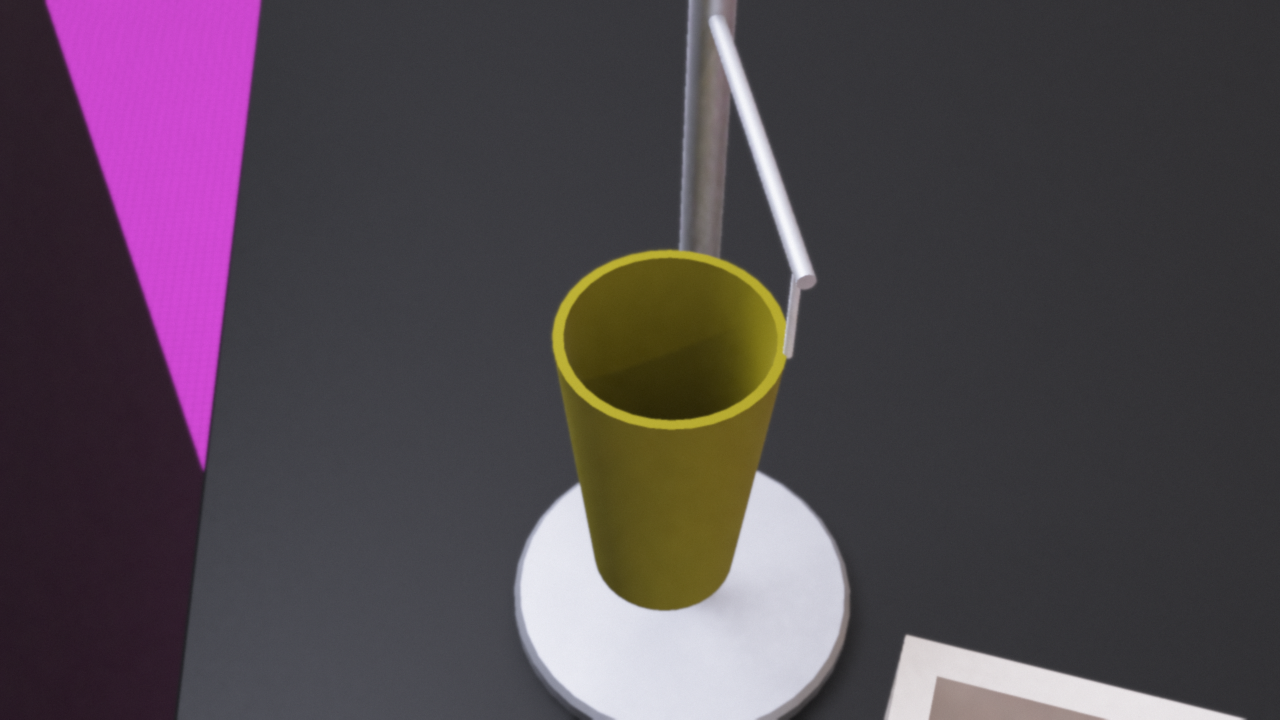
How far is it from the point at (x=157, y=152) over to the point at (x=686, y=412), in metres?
1.918 m
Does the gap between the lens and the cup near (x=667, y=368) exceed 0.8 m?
no
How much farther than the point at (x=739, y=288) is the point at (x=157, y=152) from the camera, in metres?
1.810 m
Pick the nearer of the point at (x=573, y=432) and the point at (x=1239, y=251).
the point at (x=573, y=432)
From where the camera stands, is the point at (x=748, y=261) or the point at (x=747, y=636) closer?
the point at (x=747, y=636)
